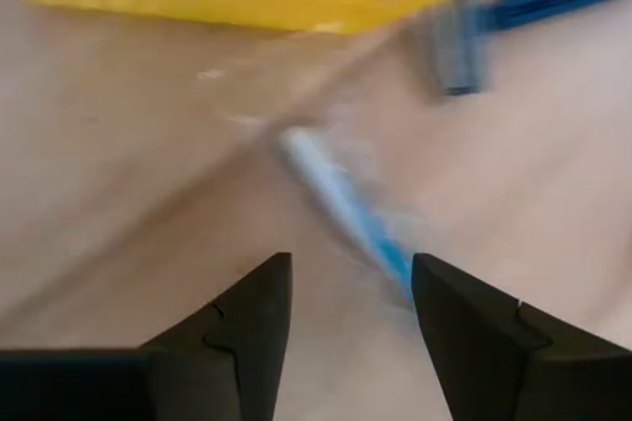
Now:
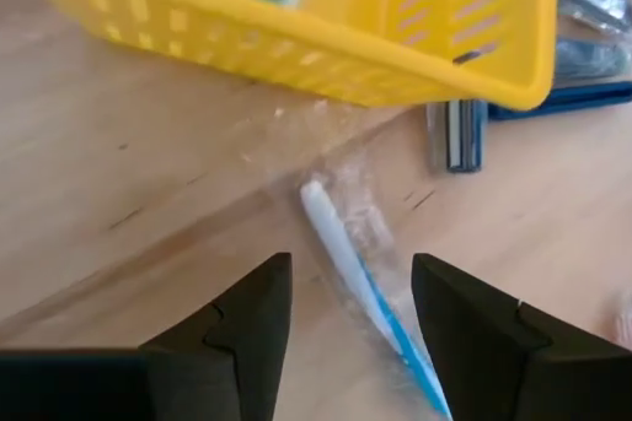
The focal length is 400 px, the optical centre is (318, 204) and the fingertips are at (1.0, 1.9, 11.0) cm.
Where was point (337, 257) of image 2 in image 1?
[333, 207]
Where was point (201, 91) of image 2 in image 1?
[157, 46]
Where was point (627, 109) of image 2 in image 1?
out of view
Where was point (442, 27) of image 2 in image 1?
out of view
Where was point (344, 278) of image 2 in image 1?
[344, 226]
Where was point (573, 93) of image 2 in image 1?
out of view
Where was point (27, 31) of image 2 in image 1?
out of view
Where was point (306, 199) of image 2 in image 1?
[293, 148]
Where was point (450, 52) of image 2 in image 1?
out of view
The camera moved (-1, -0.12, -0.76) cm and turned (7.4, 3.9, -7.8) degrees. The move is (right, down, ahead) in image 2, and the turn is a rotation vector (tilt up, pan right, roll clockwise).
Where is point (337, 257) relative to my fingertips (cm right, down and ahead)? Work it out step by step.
Same point in image 1: (333, 207)
Lens distortion: small
Without the rotation = (333, 207) rotated by (-7.4, -3.9, 7.8) degrees = (302, 259)
Shift in x = 302 − 337 = -35 px
Pixels from centre = 302 − 318 = -16 px
Depth = (focal length × move right − pixels from centre × move ahead) ÷ shift = (400 × (-1) − (-16) × (-0.76)) ÷ (-35) = (-400 − 12.16) ÷ (-35) = -412.16 ÷ (-35) = 11.8 cm
Right of the camera = (x − centre x) × depth ÷ focal length = (337 − 318) × 11.8 ÷ 400 = 0.6 cm
Down from the camera = (y − centre y) × depth ÷ focal length = (257 − 204) × 11.8 ÷ 400 = 1.6 cm
Offset = (right, down, depth) − fingertips = (0.6, 1.6, 11.8) − (1.0, 1.9, 11.0) = (-0.4, -0.3, 0.8) cm
Between the fingers? maybe
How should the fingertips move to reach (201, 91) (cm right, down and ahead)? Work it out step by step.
Same point in image 1: (157, 46)
Lens distortion: small
Without the rotation = (157, 46) rotated by (-7.4, -3.9, 7.8) degrees = (152, 78)
Shift in x = 152 − 201 = -49 px
Pixels from centre = 152 − 318 = -166 px
Depth = (focal length × move right − pixels from centre × move ahead) ÷ shift = (400 × (-1) − (-166) × (-0.76)) ÷ (-49) = (-400 − 126.16) ÷ (-49) = -526.16 ÷ (-49) = 10.7 cm
Right of the camera = (x − centre x) × depth ÷ focal length = (201 − 318) × 10.7 ÷ 400 = -3.1 cm
Down from the camera = (y − centre y) × depth ÷ focal length = (91 − 204) × 10.7 ÷ 400 = -3.0 cm
Offset = (right, down, depth) − fingertips = (-3.1, -3.0, 10.7) − (1.0, 1.9, 11.0) = (-4.1, -4.9, -0.3) cm
Between the fingers? no
